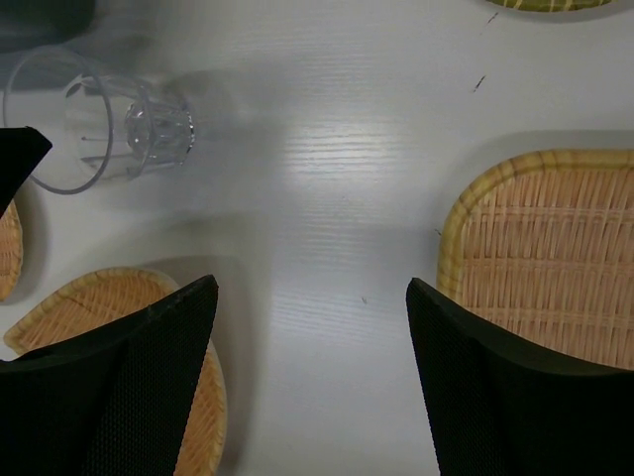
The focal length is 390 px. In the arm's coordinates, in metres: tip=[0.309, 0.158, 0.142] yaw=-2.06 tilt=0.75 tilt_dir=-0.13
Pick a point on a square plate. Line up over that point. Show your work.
Square plate: pixel (545, 258)
Spot straight below the gripper: (377, 231)
Gap right in the picture ≈ 0.103 m
Gap up in the picture ≈ -0.009 m
Picture right, in the arm's axes = (cos(yaw), sin(yaw)) = (cos(-2.06), sin(-2.06)) = (-0.470, -0.883)
Picture up, in the arm's axes = (-sin(yaw), cos(yaw)) = (0.883, -0.470)
Move = gap right * picture right + gap up * picture up = 0.103 * (-0.470, -0.883) + (-0.009) * (0.883, -0.470) = (-0.056, -0.087) m
Target = tip + move = (0.309, 0.158) + (-0.056, -0.087) = (0.253, 0.071) m
Length of the move = sqrt((-0.056)^2 + (-0.087)^2) = 0.103 m
Lined up before the move (within 0.02 m)? 0.103 >= 0.02, so no
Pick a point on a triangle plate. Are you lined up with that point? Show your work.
Triangle plate: pixel (99, 297)
Spot straight below the gripper: (377, 231)
Gap right in the picture ≈ -0.231 m
Gap up in the picture ≈ -0.064 m
Picture right, in the arm's axes = (cos(yaw), sin(yaw)) = (cos(-2.06), sin(-2.06)) = (-0.470, -0.883)
Picture up, in the arm's axes = (-sin(yaw), cos(yaw)) = (0.883, -0.470)
Move = gap right * picture right + gap up * picture up = -0.231 * (-0.470, -0.883) + (-0.064) * (0.883, -0.470) = (0.052, 0.234) m
Target = tip + move = (0.309, 0.158) + (0.052, 0.234) = (0.361, 0.392) m
Length of the move = sqrt(0.052^2 + 0.234^2) = 0.240 m
Lined up (within 0.02 m)? 0.240 >= 0.02, so no
